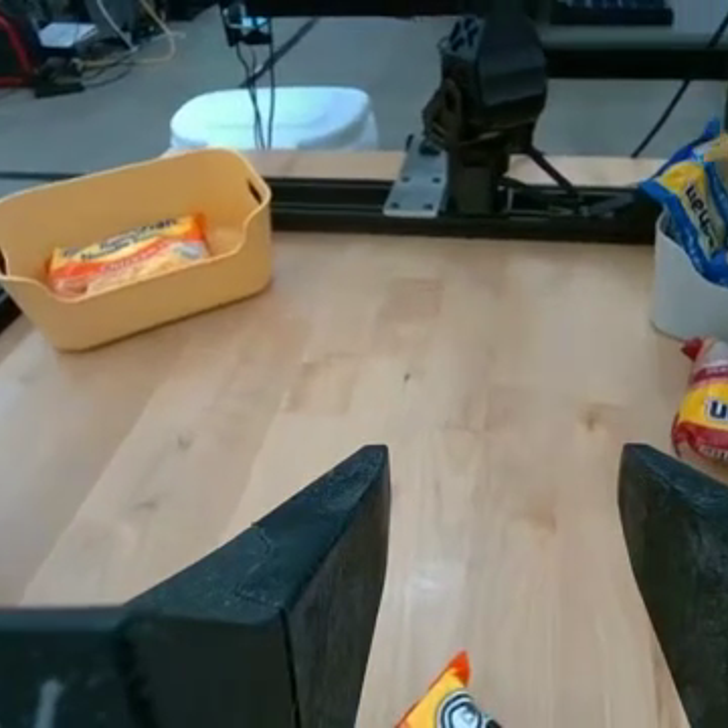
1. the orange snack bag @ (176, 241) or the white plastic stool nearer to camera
The orange snack bag
